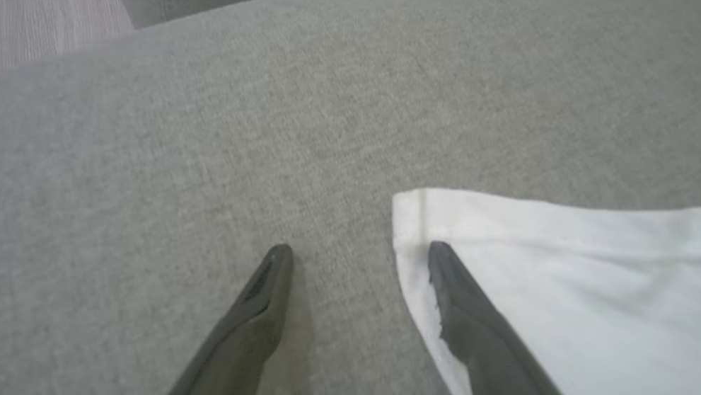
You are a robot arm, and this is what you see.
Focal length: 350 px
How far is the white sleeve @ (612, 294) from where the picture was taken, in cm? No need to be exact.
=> 10 cm.
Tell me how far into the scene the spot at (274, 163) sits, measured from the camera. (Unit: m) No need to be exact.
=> 0.12 m.
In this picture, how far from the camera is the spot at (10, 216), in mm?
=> 102 mm.
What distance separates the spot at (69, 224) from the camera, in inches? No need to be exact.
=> 4 in.
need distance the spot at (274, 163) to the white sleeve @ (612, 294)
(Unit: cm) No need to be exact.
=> 11 cm.
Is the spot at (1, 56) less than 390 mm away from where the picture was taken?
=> No.
